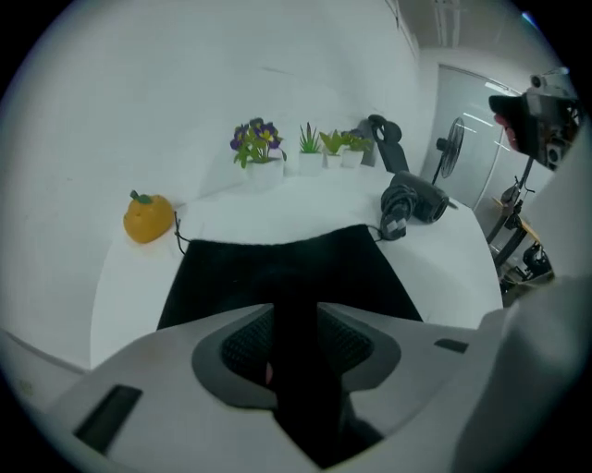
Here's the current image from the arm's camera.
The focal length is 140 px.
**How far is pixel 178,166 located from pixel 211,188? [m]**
around 0.094 metres

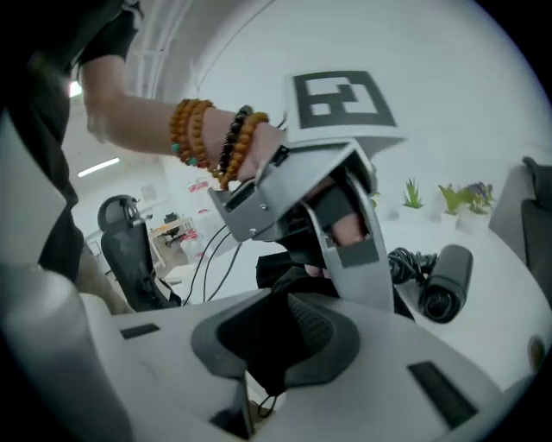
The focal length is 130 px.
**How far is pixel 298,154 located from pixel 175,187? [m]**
around 3.620 metres

